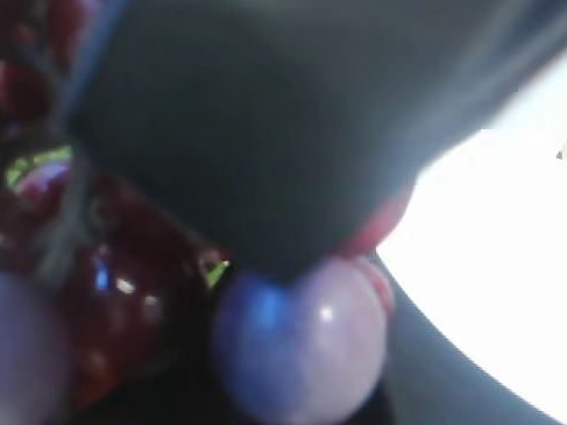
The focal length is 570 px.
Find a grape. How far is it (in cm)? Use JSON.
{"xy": [275, 375], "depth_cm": 6.4}
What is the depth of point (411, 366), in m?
0.074
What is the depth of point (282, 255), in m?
0.067
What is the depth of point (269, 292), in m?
0.068
